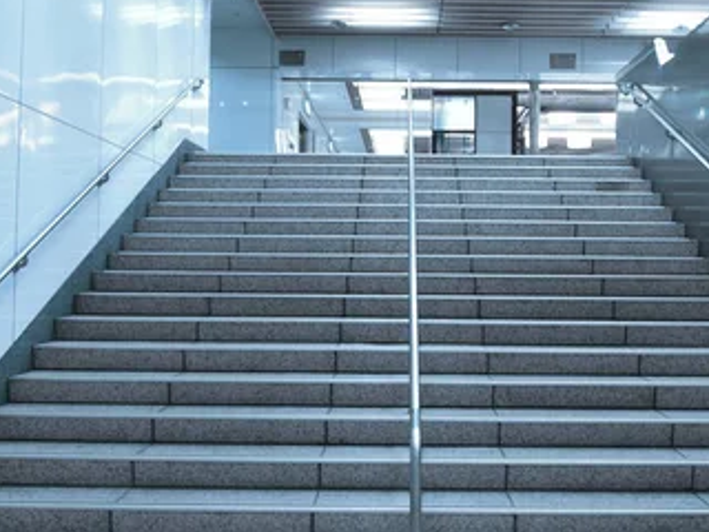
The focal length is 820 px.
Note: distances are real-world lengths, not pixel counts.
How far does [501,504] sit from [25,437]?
229cm

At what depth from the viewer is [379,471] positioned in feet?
11.9

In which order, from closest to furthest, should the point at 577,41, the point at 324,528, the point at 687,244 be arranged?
the point at 324,528, the point at 687,244, the point at 577,41

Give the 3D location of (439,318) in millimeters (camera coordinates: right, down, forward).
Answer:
(529, 318, 4994)

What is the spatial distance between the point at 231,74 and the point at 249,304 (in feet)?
31.5

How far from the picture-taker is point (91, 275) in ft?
17.9

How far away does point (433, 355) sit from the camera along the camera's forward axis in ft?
14.7

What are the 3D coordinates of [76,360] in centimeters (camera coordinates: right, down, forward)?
(-150, 51, 461)

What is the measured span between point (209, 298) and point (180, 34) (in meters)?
3.67

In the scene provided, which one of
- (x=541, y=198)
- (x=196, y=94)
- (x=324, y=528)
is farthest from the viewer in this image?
(x=196, y=94)

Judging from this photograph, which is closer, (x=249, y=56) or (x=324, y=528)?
(x=324, y=528)

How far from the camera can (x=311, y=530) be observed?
3388mm

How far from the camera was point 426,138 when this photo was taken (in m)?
16.3

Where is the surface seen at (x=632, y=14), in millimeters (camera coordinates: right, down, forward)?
(4218, -3817, 12013)

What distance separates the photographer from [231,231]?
618cm

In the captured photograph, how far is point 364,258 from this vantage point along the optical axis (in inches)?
217

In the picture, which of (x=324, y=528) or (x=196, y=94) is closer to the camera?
(x=324, y=528)

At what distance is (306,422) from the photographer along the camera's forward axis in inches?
155

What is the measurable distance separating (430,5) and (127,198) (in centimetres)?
703

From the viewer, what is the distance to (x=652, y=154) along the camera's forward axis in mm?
6840

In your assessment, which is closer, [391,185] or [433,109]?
[391,185]

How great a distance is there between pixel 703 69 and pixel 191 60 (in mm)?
4907

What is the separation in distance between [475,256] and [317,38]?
901cm
